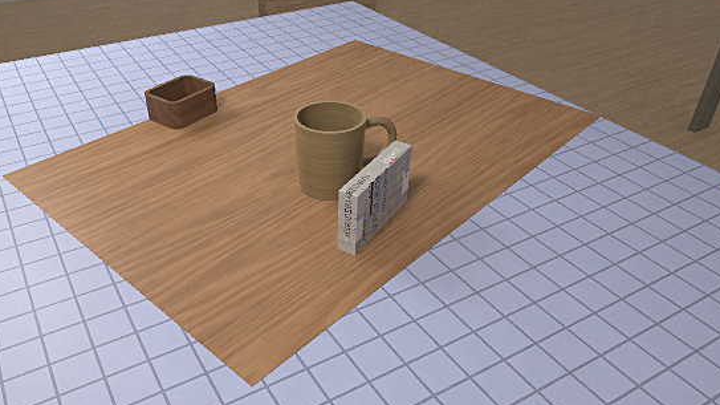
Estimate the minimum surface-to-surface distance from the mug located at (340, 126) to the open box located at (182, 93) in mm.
191 mm
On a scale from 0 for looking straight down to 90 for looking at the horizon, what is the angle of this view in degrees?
56 degrees
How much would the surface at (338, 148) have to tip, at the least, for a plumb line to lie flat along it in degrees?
2 degrees
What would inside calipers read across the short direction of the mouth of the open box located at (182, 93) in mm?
51 mm
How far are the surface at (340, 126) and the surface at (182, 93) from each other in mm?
277 mm
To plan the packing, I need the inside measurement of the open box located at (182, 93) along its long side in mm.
69 mm
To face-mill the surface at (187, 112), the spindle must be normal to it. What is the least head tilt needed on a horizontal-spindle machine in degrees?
0 degrees
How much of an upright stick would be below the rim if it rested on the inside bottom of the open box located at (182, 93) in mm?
30 mm
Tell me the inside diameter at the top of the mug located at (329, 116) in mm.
67 mm
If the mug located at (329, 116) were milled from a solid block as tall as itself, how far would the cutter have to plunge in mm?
72 mm
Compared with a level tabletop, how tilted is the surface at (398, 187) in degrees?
90 degrees
